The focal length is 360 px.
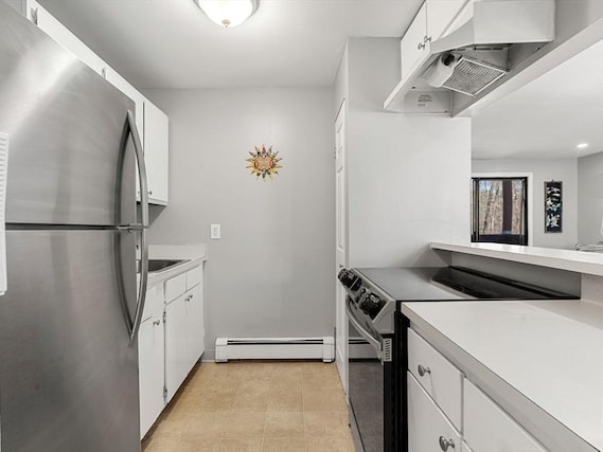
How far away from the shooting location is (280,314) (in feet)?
10.2

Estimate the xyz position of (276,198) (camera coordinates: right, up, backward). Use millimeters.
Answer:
(-220, 240, -3124)

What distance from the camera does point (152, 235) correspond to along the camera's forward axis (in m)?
3.12

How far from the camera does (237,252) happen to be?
314cm

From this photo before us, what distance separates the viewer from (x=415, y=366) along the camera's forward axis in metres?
1.18

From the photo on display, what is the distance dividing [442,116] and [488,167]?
2.22m

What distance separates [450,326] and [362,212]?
1321mm

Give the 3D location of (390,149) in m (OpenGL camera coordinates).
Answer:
(0.56, 0.48, -2.26)

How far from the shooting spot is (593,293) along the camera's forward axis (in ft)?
4.06

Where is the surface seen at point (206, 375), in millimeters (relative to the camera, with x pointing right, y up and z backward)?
(-752, -1180, -2835)

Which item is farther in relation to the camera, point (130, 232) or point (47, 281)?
point (130, 232)

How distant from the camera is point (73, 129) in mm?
965

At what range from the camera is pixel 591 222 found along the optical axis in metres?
3.79

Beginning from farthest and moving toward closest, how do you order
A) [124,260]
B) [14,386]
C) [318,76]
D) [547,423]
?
[318,76] > [124,260] > [14,386] > [547,423]

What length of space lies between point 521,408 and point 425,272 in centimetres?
145

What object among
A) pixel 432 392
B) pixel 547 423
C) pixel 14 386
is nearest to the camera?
pixel 547 423

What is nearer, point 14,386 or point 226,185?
point 14,386

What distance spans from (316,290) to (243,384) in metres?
0.95

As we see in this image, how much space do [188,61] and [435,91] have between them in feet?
5.65

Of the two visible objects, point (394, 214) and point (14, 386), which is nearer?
point (14, 386)

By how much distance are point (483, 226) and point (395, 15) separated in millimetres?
2937

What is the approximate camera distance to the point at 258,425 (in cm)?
213

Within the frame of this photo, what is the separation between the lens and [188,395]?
2505mm
